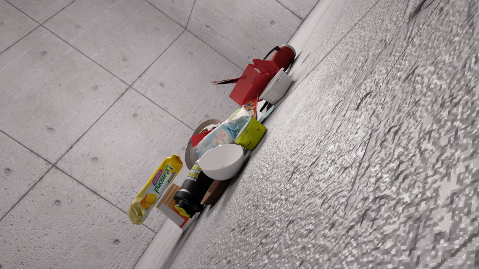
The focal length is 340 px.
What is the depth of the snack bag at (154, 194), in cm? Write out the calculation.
Edges: (178, 155), (131, 222)
Real size across the view ≈ 27.0 cm
Size in the image = √((178 - 131)² + (222 - 155)²) = 82 px
Depth = focal length × real size / size in the image = 340 × 27.0 / 82 = 112.0 cm
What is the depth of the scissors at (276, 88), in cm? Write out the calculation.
Edges: (286, 73), (267, 101)
Real size across the view ≈ 13.2 cm
Size in the image = √((286 - 267)² + (101 - 73)²) = 34 px
Depth = focal length × real size / size in the image = 340 × 13.2 / 34 = 132.0 cm
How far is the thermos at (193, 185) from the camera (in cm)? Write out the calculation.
Edges: (205, 175), (180, 214)
Real size across the view ≈ 14.5 cm
Size in the image = √((205 - 180)² + (214 - 175)²) = 46 px
Depth = focal length × real size / size in the image = 340 × 14.5 / 46 = 107.2 cm
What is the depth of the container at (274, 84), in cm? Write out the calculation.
Edges: (283, 68), (262, 99)
Real size across the view ≈ 11.4 cm
Size in the image = √((283 - 262)² + (99 - 68)²) = 37 px
Depth = focal length × real size / size in the image = 340 × 11.4 / 37 = 104.8 cm
